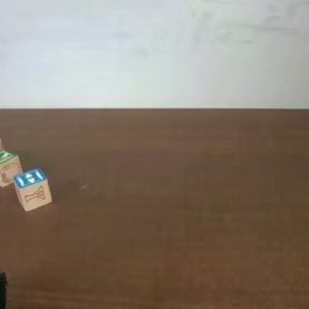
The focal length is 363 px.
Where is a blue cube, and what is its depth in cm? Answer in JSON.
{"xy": [31, 188], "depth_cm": 38.8}
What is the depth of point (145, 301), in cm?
29.0
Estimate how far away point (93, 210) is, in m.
0.39
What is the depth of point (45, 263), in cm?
32.7
